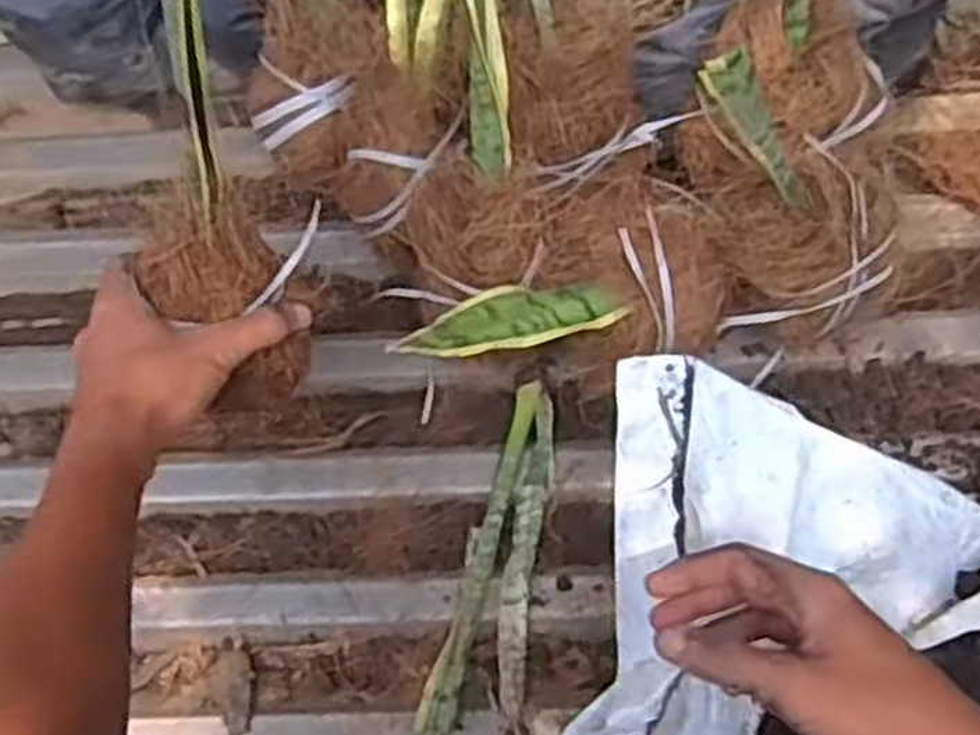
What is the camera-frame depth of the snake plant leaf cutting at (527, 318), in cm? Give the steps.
Opposite edges: (401, 341), (629, 309)
Real size across the line of sight ≈ 12.4 cm
Size in the image = √((629 − 401)² + (341 − 309)²) = 230 px
Focal length ≈ 1070 px
Depth = focal length × real size / size in the image = 1070 × 12.4 / 230 = 57.7 cm
